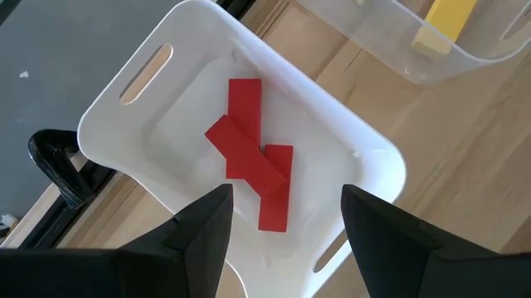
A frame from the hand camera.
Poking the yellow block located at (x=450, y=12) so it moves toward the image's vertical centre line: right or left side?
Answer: Right.
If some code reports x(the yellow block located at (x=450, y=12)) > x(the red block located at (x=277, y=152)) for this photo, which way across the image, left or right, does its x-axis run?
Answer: Right.
